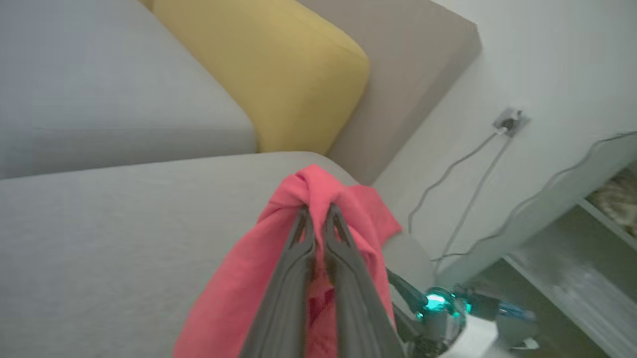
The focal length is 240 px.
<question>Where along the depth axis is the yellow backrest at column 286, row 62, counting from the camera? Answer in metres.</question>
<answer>That's 0.73 m.</answer>
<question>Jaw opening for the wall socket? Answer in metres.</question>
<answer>Just about 0.07 m.</answer>
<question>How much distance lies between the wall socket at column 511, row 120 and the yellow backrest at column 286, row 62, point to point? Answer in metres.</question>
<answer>roughly 0.76 m</answer>
